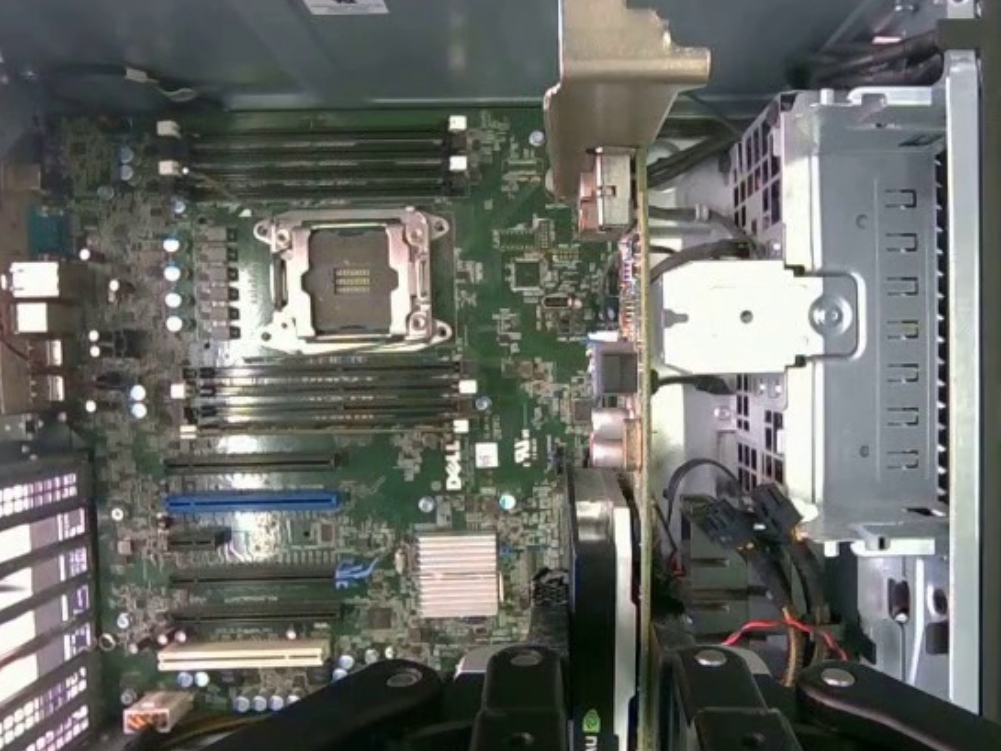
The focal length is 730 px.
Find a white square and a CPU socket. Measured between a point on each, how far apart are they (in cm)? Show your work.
White square: at (487, 450), depth: about 38.9 cm
CPU socket: at (351, 269), depth: about 38.2 cm
Offset in the image plane: about 12.0 cm
Depth offset = 38.9 - 38.2 = 0.7 cm
Total distance = sqrt(offset in the image plane^2 + depth offset^2) = sqrt(12.0^2 + 0.7^2) = 12.0 cm
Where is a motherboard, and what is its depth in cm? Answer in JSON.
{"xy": [344, 305], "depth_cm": 38.2}
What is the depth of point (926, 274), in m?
0.31
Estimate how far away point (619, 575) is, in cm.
13.1
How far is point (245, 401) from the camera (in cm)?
38.2
